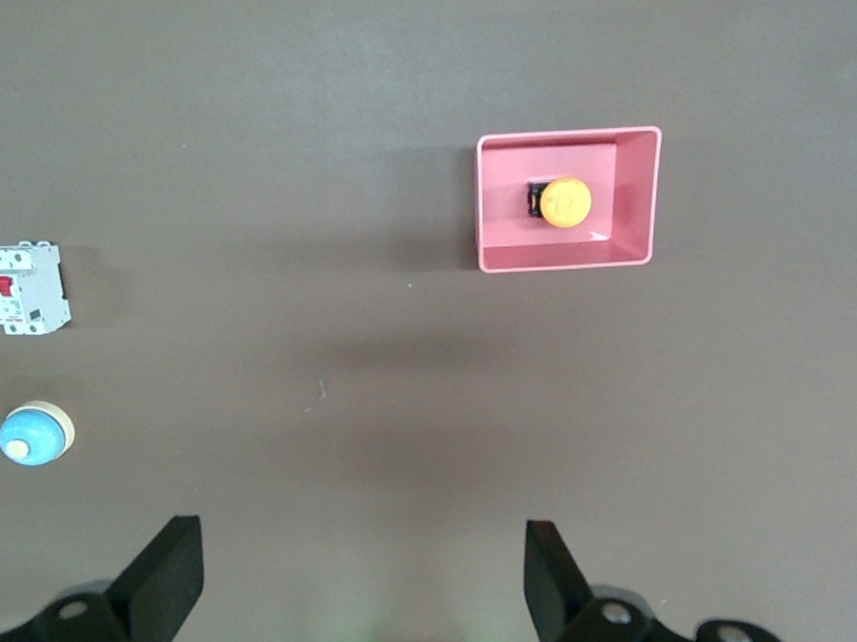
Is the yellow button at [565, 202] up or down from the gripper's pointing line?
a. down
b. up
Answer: b.
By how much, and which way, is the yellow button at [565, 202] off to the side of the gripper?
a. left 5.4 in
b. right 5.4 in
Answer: b.
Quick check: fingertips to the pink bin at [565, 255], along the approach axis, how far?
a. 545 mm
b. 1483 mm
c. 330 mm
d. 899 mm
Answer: c.
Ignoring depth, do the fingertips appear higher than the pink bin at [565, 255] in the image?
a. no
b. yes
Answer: a.
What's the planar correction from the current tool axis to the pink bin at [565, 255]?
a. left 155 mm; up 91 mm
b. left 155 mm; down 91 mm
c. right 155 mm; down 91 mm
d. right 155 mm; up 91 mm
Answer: d.
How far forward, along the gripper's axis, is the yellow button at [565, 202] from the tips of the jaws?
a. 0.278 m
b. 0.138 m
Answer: a.
